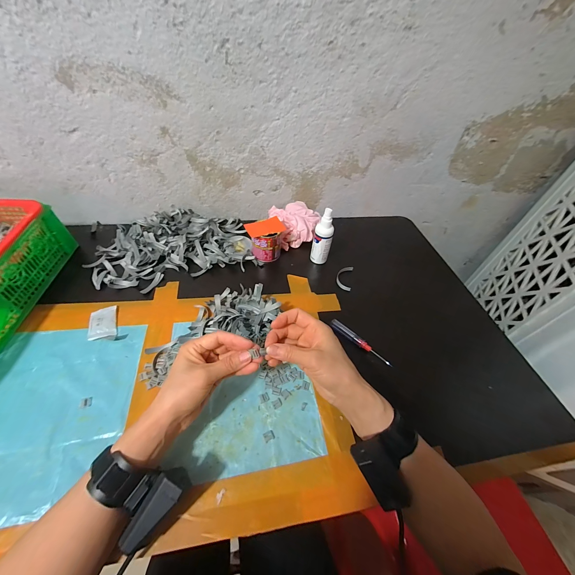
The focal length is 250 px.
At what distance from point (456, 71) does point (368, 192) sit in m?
0.27

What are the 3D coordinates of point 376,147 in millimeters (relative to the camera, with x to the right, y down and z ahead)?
(207, -326, 577)

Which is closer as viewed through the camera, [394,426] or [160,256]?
[394,426]

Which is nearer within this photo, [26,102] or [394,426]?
[394,426]

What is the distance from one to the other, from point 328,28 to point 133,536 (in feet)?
2.39

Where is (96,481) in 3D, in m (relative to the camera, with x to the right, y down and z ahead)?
(-0.183, 0.185, 0.237)

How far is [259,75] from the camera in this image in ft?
1.48

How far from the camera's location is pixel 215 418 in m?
0.34

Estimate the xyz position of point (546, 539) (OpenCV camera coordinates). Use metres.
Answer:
(0.490, 0.478, 0.468)

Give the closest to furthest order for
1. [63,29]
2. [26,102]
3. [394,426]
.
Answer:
[394,426]
[63,29]
[26,102]

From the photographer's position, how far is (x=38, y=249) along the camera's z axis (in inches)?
18.14

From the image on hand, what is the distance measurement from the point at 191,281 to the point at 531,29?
0.80m

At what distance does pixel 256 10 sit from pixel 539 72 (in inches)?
23.62

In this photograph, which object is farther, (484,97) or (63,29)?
(484,97)

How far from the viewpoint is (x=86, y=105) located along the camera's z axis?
44.3 cm

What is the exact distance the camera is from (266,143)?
21.18 inches

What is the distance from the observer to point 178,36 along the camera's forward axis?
1.305 feet

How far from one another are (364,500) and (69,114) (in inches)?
30.17

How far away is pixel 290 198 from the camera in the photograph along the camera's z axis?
2.098 ft

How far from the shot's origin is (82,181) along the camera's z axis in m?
0.53

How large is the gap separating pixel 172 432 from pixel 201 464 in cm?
7.2

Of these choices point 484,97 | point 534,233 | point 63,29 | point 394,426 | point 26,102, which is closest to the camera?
point 394,426

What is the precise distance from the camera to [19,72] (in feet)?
1.31
